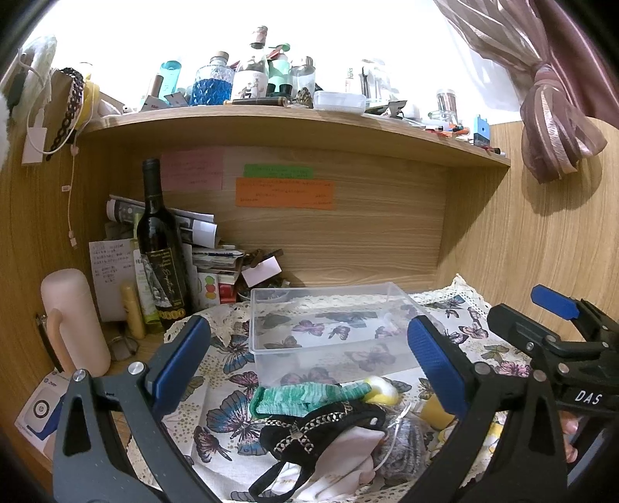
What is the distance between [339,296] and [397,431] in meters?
0.278

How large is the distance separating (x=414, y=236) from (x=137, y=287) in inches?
24.31

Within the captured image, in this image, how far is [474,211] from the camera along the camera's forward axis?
449mm

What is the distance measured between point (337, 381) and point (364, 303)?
0.671ft

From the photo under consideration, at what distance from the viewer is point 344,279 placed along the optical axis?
562mm

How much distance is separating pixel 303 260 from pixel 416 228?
0.983 ft

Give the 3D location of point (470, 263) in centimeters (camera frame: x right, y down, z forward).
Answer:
(37.9, 3.1, 46.6)

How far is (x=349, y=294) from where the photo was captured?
1.390ft

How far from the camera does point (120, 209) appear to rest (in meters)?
0.307

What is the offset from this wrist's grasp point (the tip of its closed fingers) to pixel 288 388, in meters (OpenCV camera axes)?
(-0.021, 0.104, 0.078)

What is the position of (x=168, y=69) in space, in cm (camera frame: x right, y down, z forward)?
(-25.1, -32.2, 27.3)

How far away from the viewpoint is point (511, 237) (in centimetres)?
34.6

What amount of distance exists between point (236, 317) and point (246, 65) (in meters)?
0.394

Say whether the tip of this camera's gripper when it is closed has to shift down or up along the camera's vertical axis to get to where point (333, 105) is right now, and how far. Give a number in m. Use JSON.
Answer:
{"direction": "up", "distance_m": 0.205}

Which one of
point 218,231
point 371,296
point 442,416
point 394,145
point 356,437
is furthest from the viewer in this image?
point 218,231

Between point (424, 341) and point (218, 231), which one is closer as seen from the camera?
point (424, 341)

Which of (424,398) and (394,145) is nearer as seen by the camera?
(424,398)

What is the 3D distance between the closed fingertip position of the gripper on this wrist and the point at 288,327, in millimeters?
288

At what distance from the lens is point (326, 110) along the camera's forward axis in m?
0.253

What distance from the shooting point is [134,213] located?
31.3 centimetres

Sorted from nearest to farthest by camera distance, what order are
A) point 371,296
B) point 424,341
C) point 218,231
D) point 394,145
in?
point 424,341, point 394,145, point 371,296, point 218,231

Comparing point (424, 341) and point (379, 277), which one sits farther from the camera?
point (379, 277)

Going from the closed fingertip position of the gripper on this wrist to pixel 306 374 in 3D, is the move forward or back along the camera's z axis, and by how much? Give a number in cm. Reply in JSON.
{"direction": "forward", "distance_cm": 12.7}

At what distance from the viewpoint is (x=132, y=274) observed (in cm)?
31.9

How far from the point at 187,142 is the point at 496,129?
0.634 metres

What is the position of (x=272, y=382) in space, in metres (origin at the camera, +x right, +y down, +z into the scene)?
(-0.046, 0.162, 0.256)

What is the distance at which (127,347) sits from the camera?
0.929ft
